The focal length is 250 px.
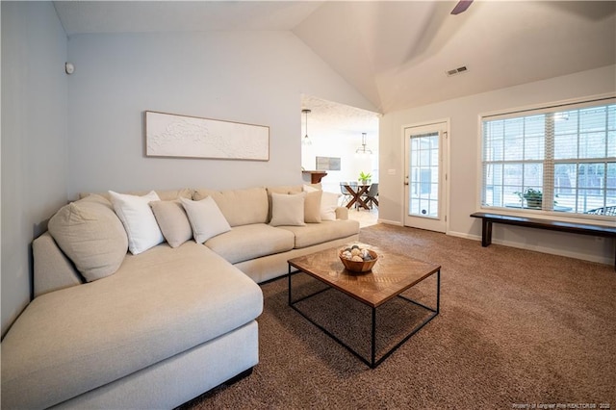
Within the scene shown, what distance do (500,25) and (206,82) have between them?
3348 mm

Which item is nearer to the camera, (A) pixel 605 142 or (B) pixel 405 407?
(B) pixel 405 407

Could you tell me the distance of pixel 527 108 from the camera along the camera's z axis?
11.1 ft

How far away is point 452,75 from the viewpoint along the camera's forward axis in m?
3.64

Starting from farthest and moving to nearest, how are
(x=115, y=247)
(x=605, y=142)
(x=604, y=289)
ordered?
(x=605, y=142), (x=604, y=289), (x=115, y=247)

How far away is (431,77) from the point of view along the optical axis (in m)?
3.79

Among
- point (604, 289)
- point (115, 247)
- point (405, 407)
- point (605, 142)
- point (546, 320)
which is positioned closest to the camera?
point (405, 407)

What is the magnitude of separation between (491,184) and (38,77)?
5.02 meters

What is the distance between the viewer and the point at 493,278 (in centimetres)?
250

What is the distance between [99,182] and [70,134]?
0.45 meters

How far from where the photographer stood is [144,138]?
2.54 metres

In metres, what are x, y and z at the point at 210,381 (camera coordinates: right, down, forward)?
(-0.45, 0.81, 1.16)

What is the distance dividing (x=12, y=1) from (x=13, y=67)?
352 mm

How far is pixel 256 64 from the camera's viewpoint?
327 centimetres

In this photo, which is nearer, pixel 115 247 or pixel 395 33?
pixel 115 247

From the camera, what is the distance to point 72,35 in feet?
7.10

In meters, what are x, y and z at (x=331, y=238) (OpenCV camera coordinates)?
(0.27, 0.38, 2.86)

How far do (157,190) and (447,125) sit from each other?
4348 millimetres

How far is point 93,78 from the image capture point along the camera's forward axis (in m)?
2.26

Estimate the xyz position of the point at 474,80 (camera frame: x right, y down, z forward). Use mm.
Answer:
(2386, -1781, 3598)

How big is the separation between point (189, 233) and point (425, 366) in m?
1.93

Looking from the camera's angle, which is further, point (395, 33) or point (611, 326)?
point (395, 33)

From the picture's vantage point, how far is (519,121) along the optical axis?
3.53 m
